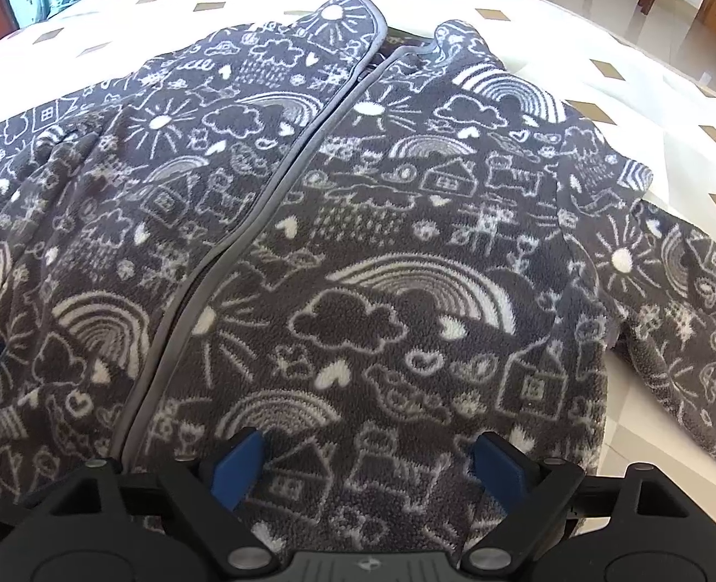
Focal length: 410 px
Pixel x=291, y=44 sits 270 millimeters from the camera.
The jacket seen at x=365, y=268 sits 194 millimeters from the camera.
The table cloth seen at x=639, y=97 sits 377 millimeters from the camera.
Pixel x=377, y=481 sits 138 millimeters from the camera.
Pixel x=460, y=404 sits 157 millimeters from the camera.
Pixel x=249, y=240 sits 197 millimeters from the camera.
